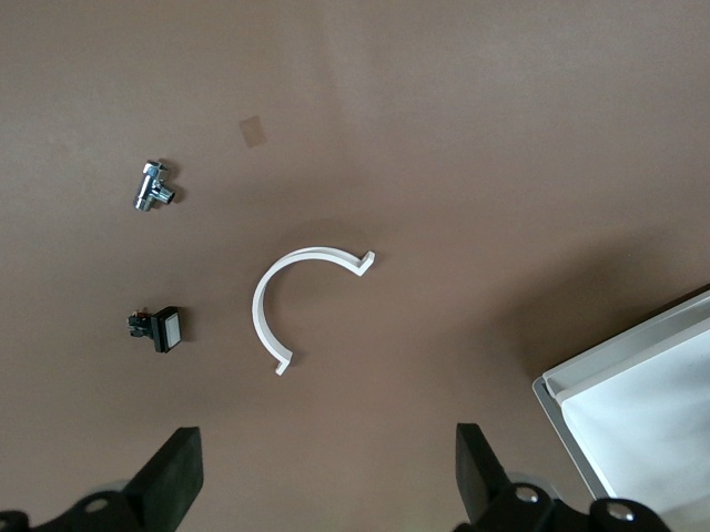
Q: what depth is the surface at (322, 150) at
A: 47.7 cm
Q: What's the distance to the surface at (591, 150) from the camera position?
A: 46.5 cm
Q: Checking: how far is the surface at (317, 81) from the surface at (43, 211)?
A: 36.5 cm
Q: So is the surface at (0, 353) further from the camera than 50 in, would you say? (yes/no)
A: no
